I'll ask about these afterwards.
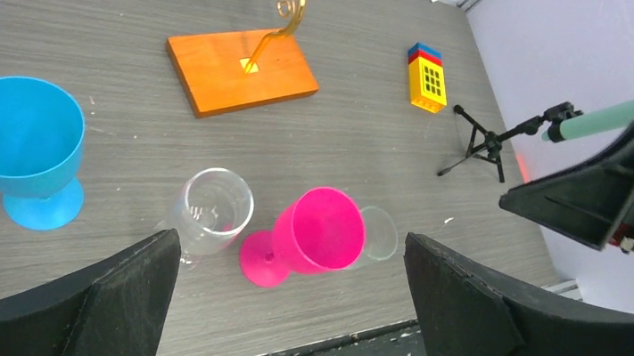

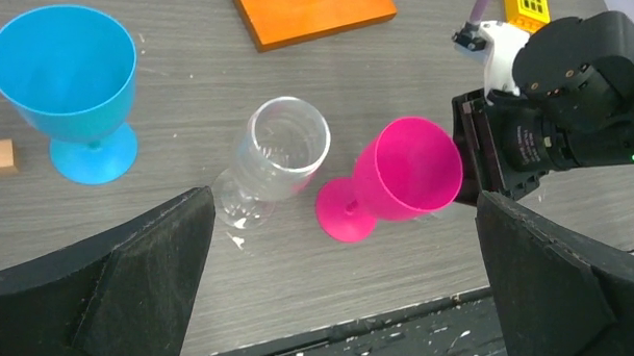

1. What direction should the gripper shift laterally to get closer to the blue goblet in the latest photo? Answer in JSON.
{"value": "left"}
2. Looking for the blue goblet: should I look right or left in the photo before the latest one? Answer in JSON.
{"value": "left"}
